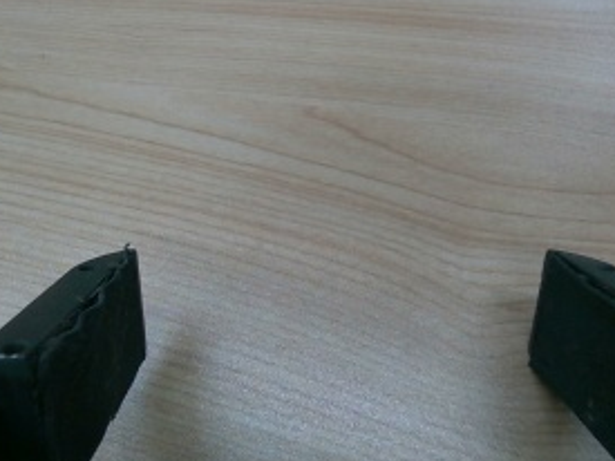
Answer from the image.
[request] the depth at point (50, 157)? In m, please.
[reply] About 0.134 m
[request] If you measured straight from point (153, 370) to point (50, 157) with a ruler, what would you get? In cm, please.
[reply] About 7.1 cm
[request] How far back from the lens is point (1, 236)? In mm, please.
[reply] About 123 mm
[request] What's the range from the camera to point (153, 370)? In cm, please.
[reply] About 10.4 cm
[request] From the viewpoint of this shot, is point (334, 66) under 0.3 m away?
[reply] Yes
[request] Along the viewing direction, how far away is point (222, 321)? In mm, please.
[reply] About 109 mm
